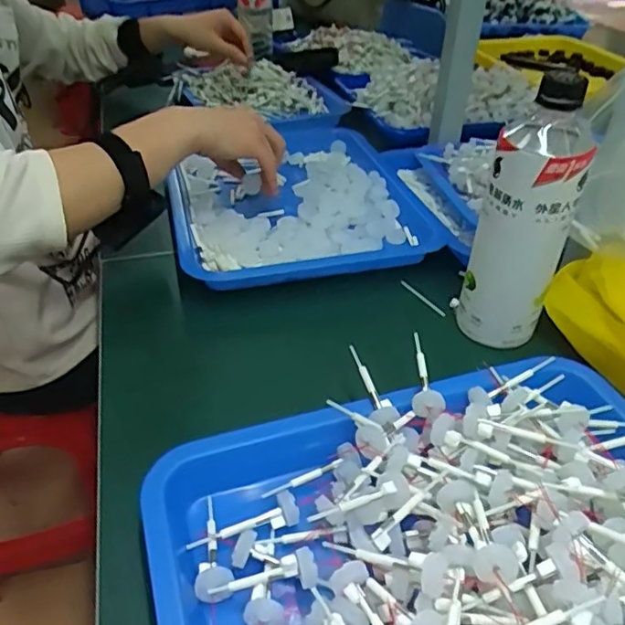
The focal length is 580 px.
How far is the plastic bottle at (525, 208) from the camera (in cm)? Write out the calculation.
Edge pixels: (571, 70), (480, 343)
True size: about 22.3 cm
Apparent size = sqrt((571 - 480)^2 + (343 - 70)^2) = 288 px
Distance from the camera = focal length * true size / apparent size = 580 * 22.3 / 288 = 44.9 cm
